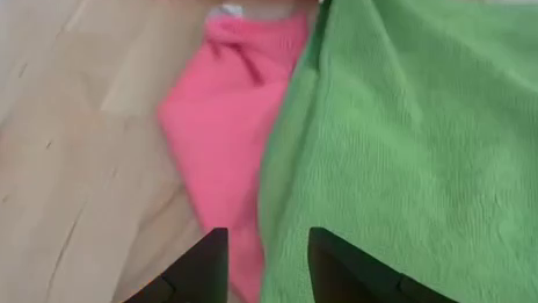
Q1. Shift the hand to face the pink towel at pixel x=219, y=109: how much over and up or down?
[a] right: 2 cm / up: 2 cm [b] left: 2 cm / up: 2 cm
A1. [b]

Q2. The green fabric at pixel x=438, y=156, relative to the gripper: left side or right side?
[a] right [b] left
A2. [a]

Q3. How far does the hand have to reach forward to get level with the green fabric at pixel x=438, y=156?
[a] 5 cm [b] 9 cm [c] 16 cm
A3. [b]

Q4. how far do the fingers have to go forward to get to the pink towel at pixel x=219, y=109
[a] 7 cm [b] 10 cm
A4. [b]

